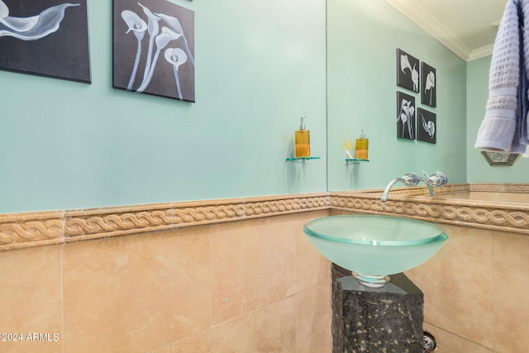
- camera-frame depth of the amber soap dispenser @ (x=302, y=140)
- 1.27 m
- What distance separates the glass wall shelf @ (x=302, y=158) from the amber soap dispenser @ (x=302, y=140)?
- 0.08 m
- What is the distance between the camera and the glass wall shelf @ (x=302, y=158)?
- 1.27 m
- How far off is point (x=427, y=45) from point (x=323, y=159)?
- 0.63 m
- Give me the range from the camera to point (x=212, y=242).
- 1.07 m
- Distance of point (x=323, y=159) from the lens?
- 1.42 m
